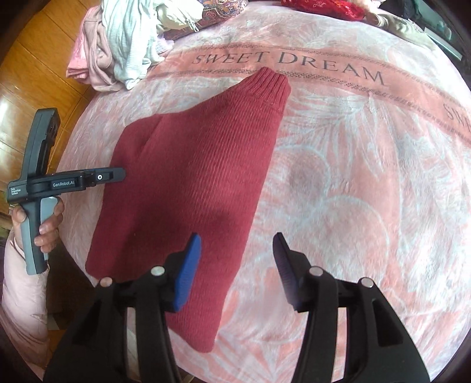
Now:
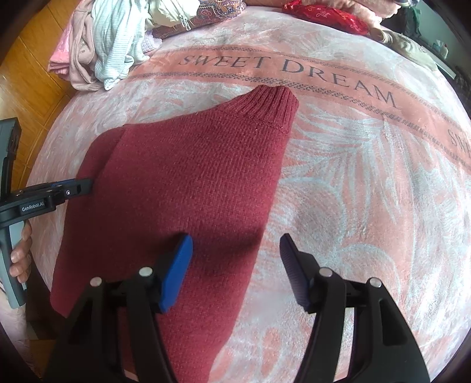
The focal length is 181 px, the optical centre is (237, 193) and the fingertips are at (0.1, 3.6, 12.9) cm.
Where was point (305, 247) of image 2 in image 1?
[296, 198]
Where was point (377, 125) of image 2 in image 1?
[361, 101]
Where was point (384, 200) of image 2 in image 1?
[366, 160]
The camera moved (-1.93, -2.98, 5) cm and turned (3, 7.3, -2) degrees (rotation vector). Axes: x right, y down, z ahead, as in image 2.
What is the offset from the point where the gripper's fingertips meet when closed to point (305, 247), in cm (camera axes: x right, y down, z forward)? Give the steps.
In image 1: (296, 198)
Lens distortion: too large to triangulate
Depth by eye ≈ 14.1 cm
Right of the camera ≈ 5.8 cm
Down from the camera ≈ 4.5 cm
Offset = (right, down, depth) - fingertips = (5.8, 4.5, 14.1) - (0.1, 3.6, 12.9) = (5.7, 0.9, 1.2) cm
Would closing now pinch that exact spot? no
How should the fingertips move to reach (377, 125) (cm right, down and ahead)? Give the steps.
In image 1: (361, 101)
Lens distortion: large, but it has little effect on this depth
With the camera's turn undone = (361, 101) rotated by (-3, -7.3, 2) degrees = (330, 122)
Shift in x = 330 - 377 = -47 px
Pixels from centre = 330 - 237 = 93 px
Depth = (focal length · move right - pixels from centre · move ahead) / shift = (181 · (-1.93) - 93 · 5) / (-47) = (-349.33 - 465) / (-47) = -814.33 / (-47) = 17.3 cm
Right of the camera ≈ 18.5 cm
Down from the camera ≈ -8.9 cm
Offset = (right, down, depth) - fingertips = (18.5, -8.9, 17.3) - (0.1, 3.6, 12.9) = (18.4, -12.5, 4.4) cm
Would closing now pinch that exact spot? no
